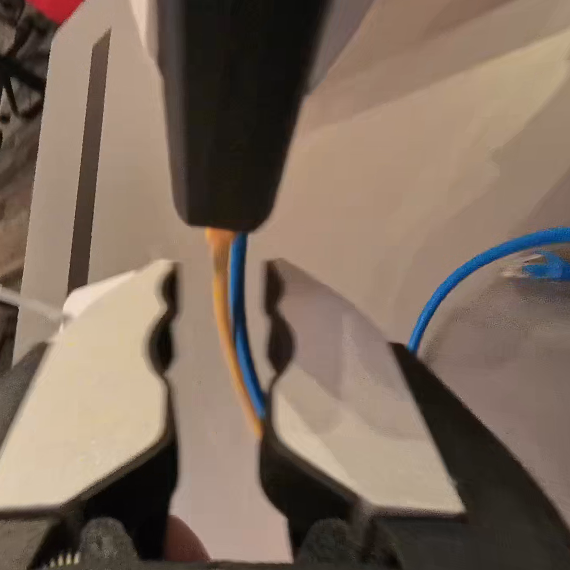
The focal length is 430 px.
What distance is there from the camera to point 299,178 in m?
0.357

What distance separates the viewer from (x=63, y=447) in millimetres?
64

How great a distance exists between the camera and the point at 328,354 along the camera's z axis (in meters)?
0.091

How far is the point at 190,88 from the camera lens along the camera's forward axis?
2.34 inches

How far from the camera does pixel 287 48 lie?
56 millimetres

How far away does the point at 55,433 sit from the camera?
6.6 centimetres

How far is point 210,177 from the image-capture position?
7.6 cm

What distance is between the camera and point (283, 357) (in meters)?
0.095
